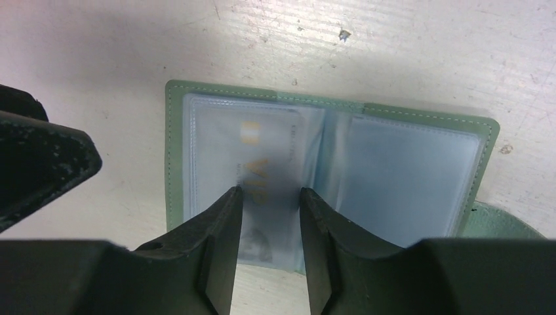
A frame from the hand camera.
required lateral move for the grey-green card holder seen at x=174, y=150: Left.
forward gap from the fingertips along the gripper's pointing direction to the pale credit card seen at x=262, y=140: 0.021 m.
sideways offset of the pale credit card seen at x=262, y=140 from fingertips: 0.004 m left.
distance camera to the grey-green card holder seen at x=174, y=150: 0.164 m.
